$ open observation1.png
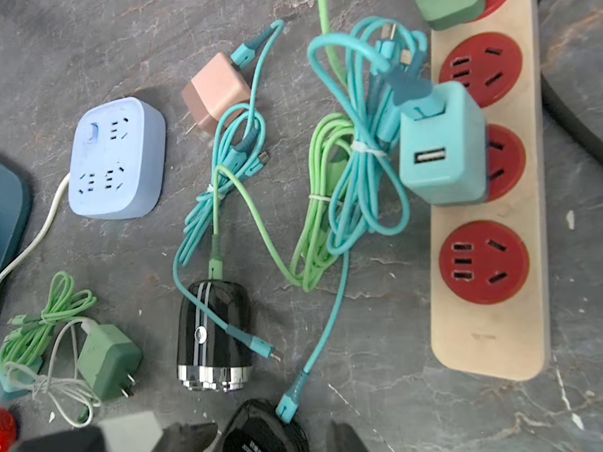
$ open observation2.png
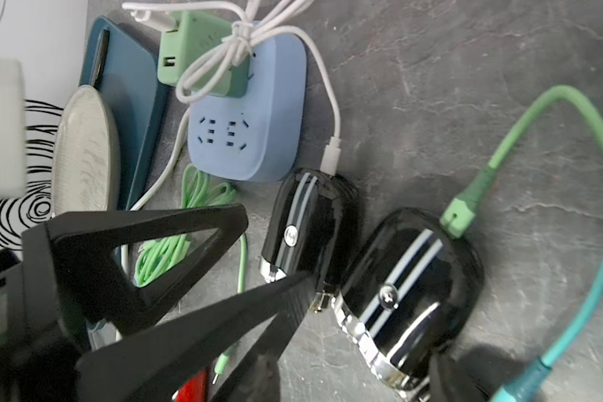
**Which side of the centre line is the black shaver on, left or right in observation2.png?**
right

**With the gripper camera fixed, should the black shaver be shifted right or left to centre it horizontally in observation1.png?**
right

